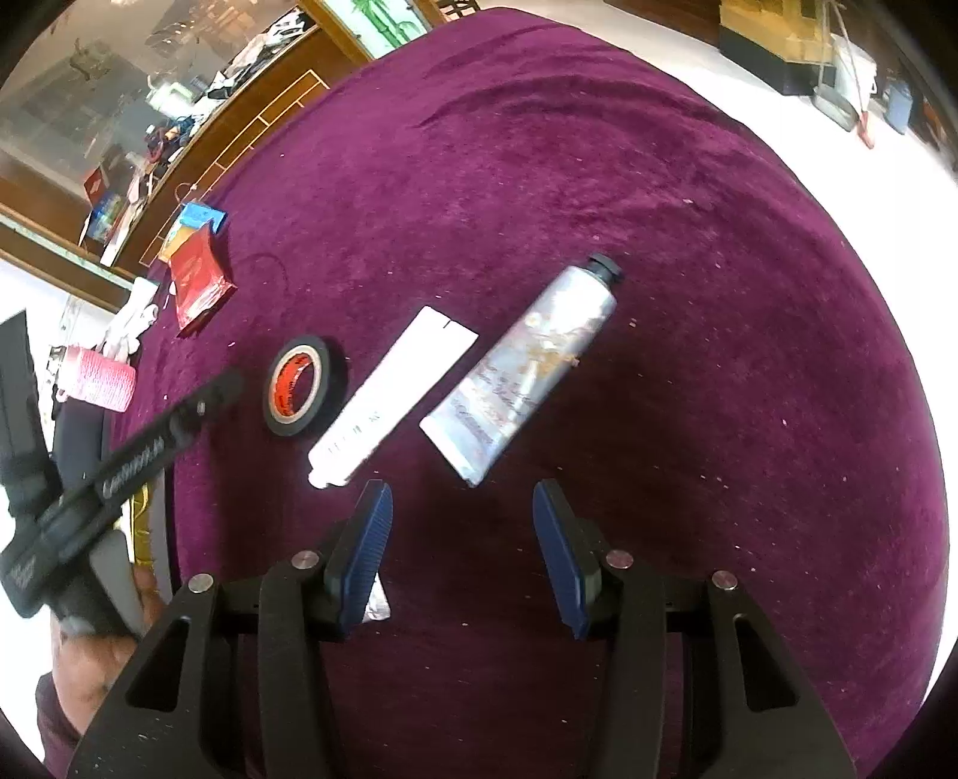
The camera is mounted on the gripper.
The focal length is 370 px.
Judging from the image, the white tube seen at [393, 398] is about 10.7 cm long.
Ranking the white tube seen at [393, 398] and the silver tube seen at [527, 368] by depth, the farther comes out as the white tube.
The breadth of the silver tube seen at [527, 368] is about 2.8 cm.
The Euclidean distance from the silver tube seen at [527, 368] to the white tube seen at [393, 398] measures 6.5 cm.
